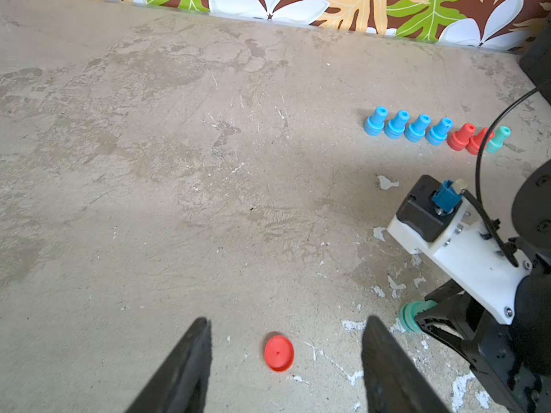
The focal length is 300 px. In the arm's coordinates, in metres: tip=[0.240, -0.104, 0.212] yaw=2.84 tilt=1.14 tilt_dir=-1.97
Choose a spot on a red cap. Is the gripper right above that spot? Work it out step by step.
Red cap: pixel (278, 352)
Going straight down, the gripper lands at: (238, 382)
Error right in the image ≈ 0.033 m
Error up in the image ≈ 0.022 m
Image right, in the arm's axes = (cos(yaw), sin(yaw)) = (cos(2.84), sin(2.84)) = (-0.955, 0.297)
Image up, in the arm's axes = (-sin(yaw), cos(yaw)) = (-0.297, -0.955)
Move = error right × image right + error up × image up = 0.033 × (-0.955, 0.297) + 0.022 × (-0.297, -0.955) = (-0.038, -0.011) m
New position = tip + move = (0.240, -0.104) + (-0.038, -0.011) = (0.202, -0.115) m
Length of the move = √((-0.038)² + (-0.011)²) = 0.040 m
Lined up (within 0.02 m)? 0.040 ≥ 0.02, so no
